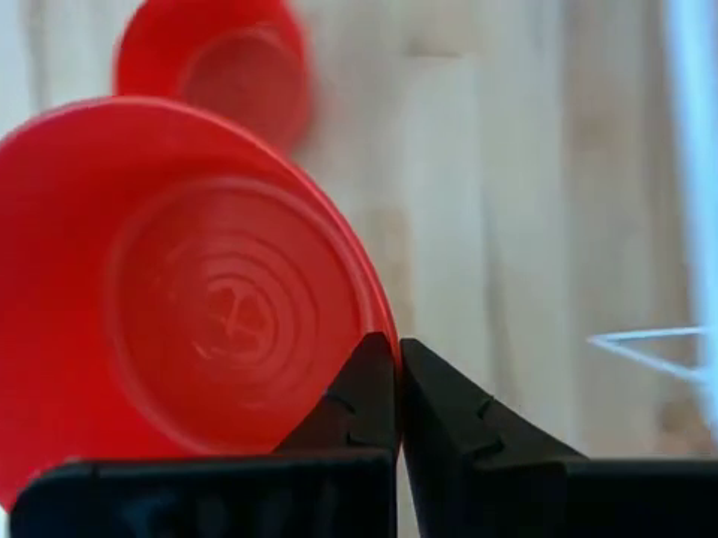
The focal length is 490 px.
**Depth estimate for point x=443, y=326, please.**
11 inches.

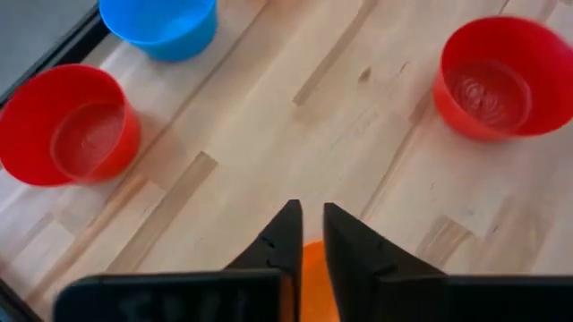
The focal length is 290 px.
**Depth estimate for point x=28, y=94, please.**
11 inches.

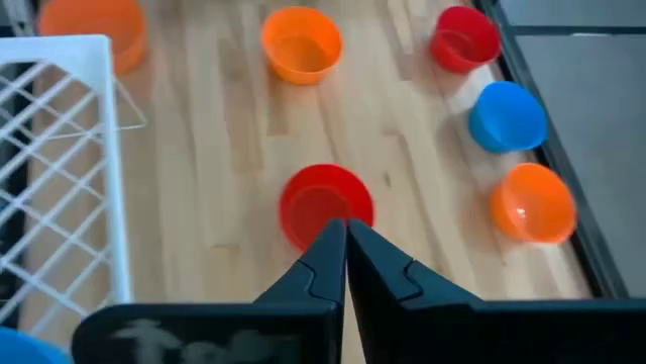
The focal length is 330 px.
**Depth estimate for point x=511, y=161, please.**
21 inches.

